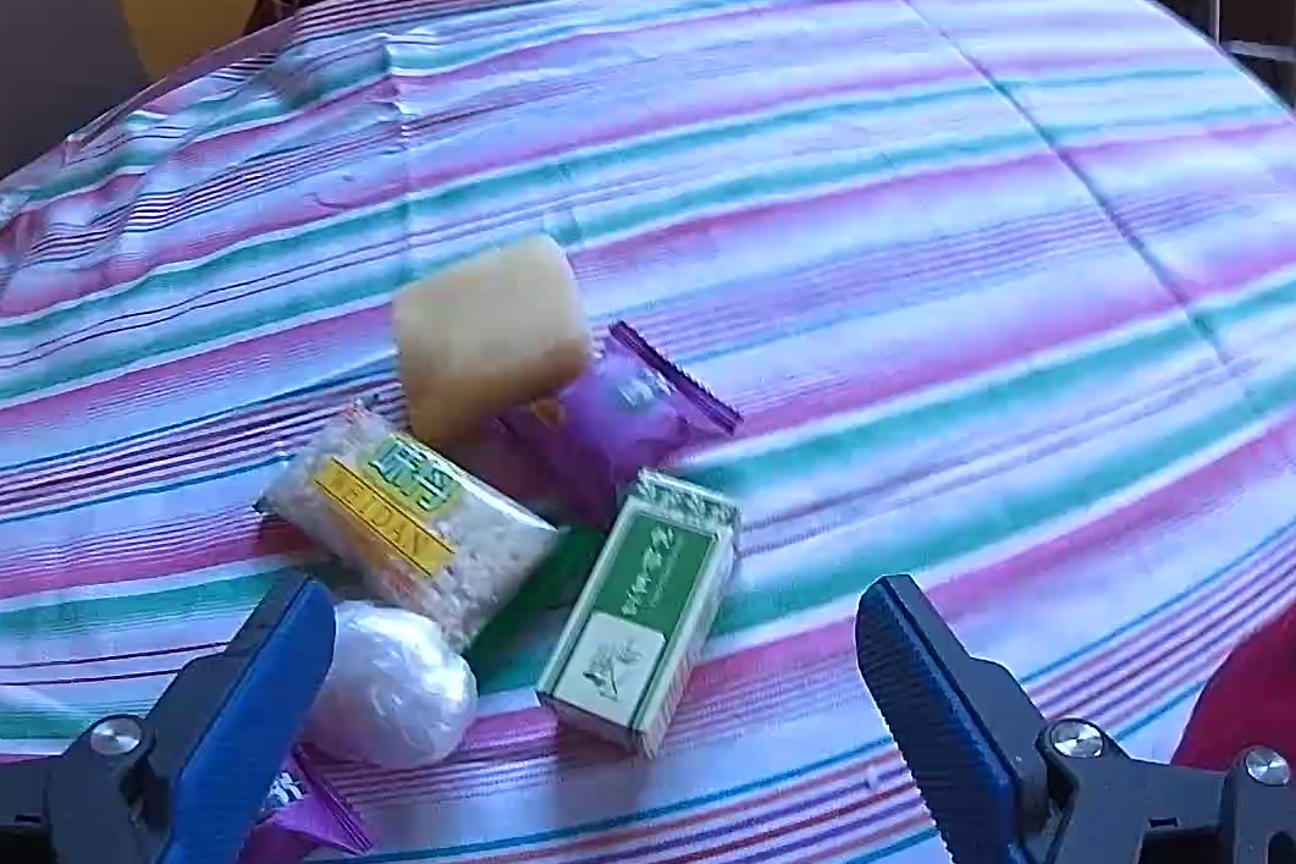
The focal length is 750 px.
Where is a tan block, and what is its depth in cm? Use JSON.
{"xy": [491, 335], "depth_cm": 24.8}
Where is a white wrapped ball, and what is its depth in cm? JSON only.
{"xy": [391, 686], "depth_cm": 17.3}
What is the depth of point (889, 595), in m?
0.104
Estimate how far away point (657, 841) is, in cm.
17.4
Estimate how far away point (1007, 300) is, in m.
0.273
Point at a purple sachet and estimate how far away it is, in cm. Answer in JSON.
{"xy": [617, 417], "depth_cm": 22.8}
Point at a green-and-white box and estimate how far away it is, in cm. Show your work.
Position in the image: (644, 631)
Edges: (584, 584), (706, 635)
Span in pixels = sqrt((706 - 584)**2 + (635 - 584)**2) = 132 px
Real span ~ 3.5 cm
Depth = focal length * real span / span in pixels = 750 * 3.5 / 132 = 19.9 cm
